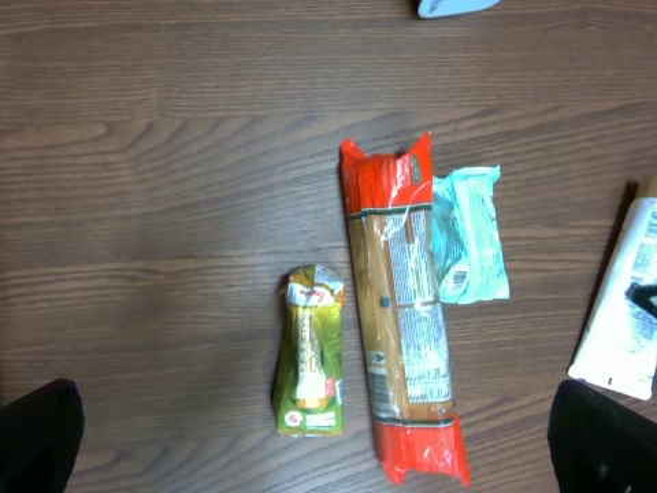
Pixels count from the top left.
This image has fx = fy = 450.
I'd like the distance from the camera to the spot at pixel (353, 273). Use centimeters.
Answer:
41.7
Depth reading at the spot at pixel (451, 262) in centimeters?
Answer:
40.6
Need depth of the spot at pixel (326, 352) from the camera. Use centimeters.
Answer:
36.4
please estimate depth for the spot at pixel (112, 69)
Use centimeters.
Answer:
38.3
